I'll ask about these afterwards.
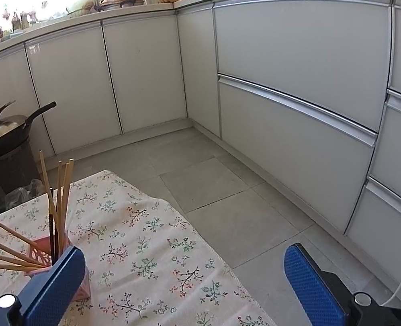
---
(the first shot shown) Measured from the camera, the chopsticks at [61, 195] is 317 mm away.
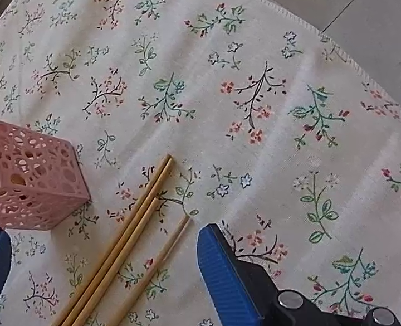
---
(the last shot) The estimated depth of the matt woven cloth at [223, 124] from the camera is 256 mm.
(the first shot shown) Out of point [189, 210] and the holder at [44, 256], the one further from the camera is point [189, 210].
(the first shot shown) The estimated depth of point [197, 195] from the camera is 981 mm.
